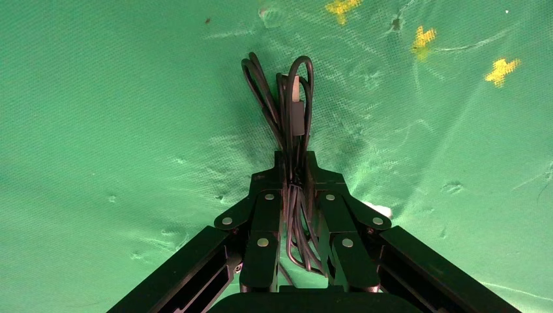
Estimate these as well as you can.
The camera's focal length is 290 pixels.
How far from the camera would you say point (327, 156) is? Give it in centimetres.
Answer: Point (327, 156) is at a depth of 15.7 cm.
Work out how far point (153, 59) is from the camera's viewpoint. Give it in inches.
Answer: Point (153, 59) sits 4.9 in from the camera.
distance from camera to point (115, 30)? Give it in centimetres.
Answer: The distance between the lens and point (115, 30) is 11.5 cm.
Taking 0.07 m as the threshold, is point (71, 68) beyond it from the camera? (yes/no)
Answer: yes
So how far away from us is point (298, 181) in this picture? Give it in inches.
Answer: From the lens, point (298, 181) is about 5.7 in away.
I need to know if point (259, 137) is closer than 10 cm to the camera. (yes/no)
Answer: no
